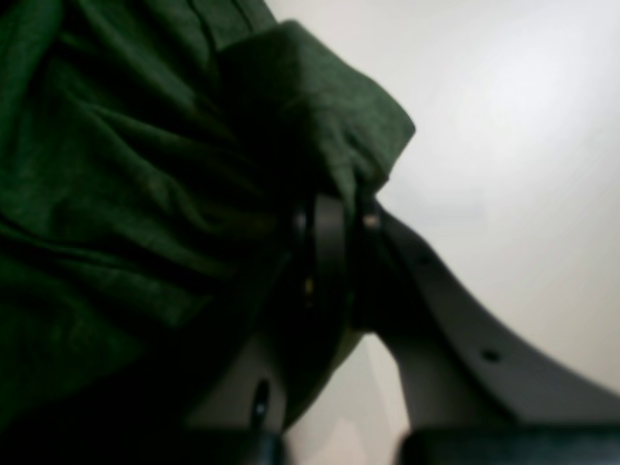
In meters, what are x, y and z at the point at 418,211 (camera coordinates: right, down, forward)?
(0.046, -0.009, 0.146)

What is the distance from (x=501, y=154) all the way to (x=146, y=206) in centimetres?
14.5

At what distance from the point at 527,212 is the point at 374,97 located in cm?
8.9

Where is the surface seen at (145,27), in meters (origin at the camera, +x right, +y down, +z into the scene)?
(-0.057, -0.072, 0.130)

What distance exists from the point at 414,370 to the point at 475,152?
113 millimetres

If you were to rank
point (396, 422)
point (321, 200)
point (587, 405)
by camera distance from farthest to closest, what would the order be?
point (396, 422), point (321, 200), point (587, 405)

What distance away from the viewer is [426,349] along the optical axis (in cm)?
6.5

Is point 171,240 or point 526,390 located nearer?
point 526,390

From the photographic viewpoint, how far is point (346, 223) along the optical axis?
9.3 cm

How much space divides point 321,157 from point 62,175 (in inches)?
3.42

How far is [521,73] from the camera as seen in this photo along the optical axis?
0.158 m

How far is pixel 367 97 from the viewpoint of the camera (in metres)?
0.113

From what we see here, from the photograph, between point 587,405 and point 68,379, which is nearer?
point 587,405

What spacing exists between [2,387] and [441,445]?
13.5 cm

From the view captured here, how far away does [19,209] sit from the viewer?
0.120 m

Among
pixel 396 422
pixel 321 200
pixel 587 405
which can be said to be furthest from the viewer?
pixel 396 422

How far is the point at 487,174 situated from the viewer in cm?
14.9

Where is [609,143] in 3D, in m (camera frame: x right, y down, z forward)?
(0.143, -0.042, 0.154)

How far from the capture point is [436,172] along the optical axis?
149 millimetres

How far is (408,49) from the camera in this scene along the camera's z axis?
0.158 metres

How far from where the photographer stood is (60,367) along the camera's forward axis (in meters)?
0.115

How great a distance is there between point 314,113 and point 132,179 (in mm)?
65

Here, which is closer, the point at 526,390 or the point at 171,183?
the point at 526,390
